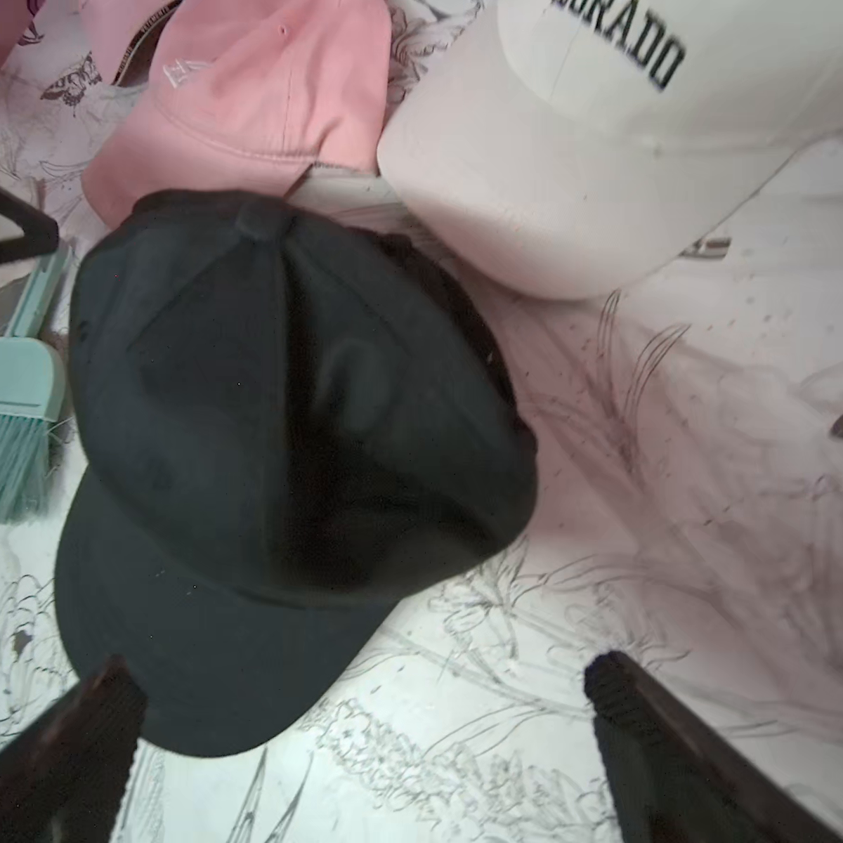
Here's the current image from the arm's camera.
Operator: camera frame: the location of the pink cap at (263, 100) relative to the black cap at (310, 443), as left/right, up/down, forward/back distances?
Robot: 4 cm to the left; 17 cm up; 13 cm forward.
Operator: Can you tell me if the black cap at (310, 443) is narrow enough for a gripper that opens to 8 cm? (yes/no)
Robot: No.
